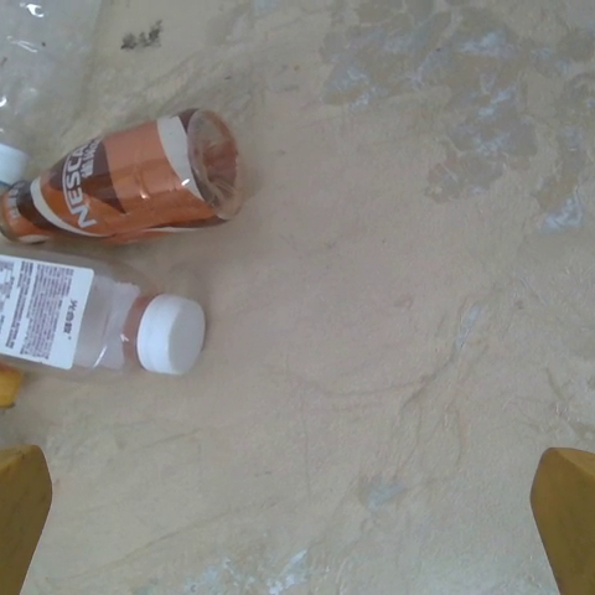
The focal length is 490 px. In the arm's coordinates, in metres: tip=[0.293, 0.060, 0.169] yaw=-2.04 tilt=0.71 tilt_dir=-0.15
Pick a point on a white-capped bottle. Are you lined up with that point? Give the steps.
White-capped bottle: at (32, 309)
Going straight down, the gripper lands at: (375, 423)
Gap right in the image ≈ -0.173 m
Gap up in the image ≈ 0.058 m
Image right, in the arm's axes = (cos(yaw), sin(yaw)) = (cos(-2.04), sin(-2.04)) = (-0.452, -0.892)
Image up, in the arm's axes = (-sin(yaw), cos(yaw)) = (0.892, -0.452)
Move = gap right * image right + gap up * image up = -0.173 * (-0.452, -0.892) + 0.058 * (0.892, -0.452) = (0.130, 0.128) m
Target = tip + move = (0.293, 0.060) + (0.130, 0.128) = (0.423, 0.188) m
Length of the move = sqrt(0.130^2 + 0.128^2) = 0.182 m
Lined up (within 0.02 m)? 0.182 >= 0.02, so no
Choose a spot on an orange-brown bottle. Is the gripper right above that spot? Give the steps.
Orange-brown bottle: at (154, 179)
Going straight down, the gripper lands at: (375, 423)
Gap right in the image ≈ -0.091 m
Gap up in the image ≈ 0.112 m
Image right, in the arm's axes = (cos(yaw), sin(yaw)) = (cos(-2.04), sin(-2.04)) = (-0.452, -0.892)
Image up, in the arm's axes = (-sin(yaw), cos(yaw)) = (0.892, -0.452)
Move = gap right * image right + gap up * image up = -0.091 * (-0.452, -0.892) + 0.112 * (0.892, -0.452) = (0.141, 0.031) m
Target = tip + move = (0.293, 0.060) + (0.141, 0.031) = (0.434, 0.091) m
Length of the move = sqrt(0.141^2 + 0.031^2) = 0.144 m
Lined up (within 0.02 m)? 0.144 >= 0.02, so no
